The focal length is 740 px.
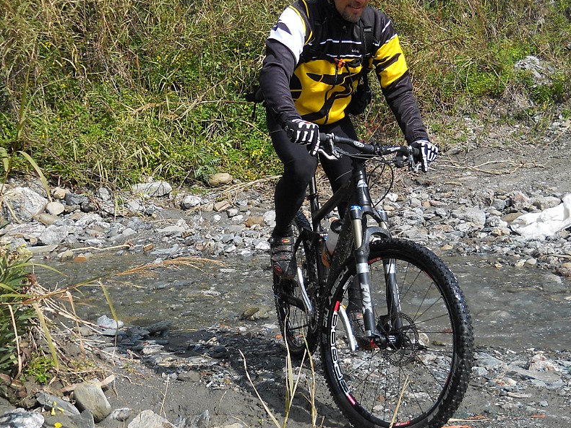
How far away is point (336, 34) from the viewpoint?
3928mm

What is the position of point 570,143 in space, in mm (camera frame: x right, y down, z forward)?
(3710, -922, 9520)

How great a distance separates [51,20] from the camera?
939cm

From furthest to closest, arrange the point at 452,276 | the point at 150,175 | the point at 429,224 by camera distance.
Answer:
the point at 150,175, the point at 429,224, the point at 452,276

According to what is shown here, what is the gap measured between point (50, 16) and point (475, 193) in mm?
5645

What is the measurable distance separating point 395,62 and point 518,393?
1.90 metres

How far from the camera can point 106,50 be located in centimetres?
956

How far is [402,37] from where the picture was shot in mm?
10257

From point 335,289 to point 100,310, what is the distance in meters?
2.52

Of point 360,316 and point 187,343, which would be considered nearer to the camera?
point 360,316

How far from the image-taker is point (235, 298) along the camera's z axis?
18.9 feet

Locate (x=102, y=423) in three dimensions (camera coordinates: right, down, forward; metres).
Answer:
(-0.87, 1.00, 3.59)

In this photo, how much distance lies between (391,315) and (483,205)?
14.8 ft

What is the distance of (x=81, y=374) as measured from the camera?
152 inches

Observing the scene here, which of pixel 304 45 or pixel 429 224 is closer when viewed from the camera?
pixel 304 45

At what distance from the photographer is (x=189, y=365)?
4346 millimetres

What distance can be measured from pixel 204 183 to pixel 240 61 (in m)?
1.89

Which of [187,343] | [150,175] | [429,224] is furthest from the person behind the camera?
[150,175]

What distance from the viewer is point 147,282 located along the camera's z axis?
20.5ft

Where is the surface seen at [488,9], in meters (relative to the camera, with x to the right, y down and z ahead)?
(3.04, -3.08, 11.02)

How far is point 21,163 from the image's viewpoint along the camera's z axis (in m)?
8.40

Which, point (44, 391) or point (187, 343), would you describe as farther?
point (187, 343)

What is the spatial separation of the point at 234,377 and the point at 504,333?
1.81 meters
